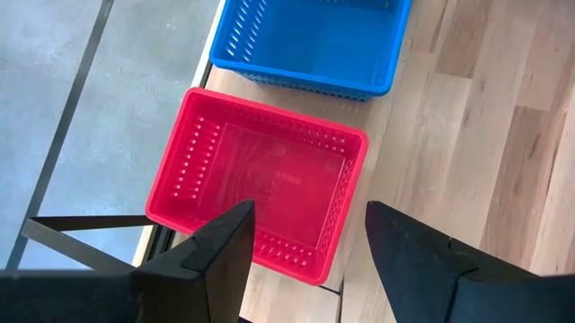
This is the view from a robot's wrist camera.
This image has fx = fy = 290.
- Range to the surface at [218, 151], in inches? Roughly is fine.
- ~12 in.
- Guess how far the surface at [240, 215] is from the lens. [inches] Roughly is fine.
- ~4 in.
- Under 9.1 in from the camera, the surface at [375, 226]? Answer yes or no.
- Yes.
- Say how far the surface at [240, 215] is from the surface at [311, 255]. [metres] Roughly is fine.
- ~0.19 m.
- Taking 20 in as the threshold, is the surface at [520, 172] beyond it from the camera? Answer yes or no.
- No.
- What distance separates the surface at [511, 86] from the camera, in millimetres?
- ~292 mm.
